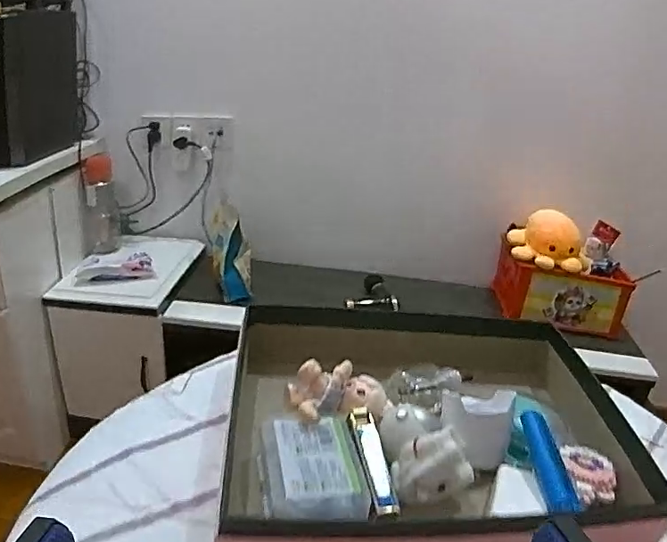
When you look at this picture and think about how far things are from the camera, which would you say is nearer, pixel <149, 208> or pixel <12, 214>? pixel <12, 214>
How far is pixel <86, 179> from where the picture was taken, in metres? 1.29
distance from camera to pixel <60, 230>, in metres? 1.21
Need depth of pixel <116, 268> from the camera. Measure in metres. 1.26
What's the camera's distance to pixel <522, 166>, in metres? 1.37
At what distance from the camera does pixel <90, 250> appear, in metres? 1.36
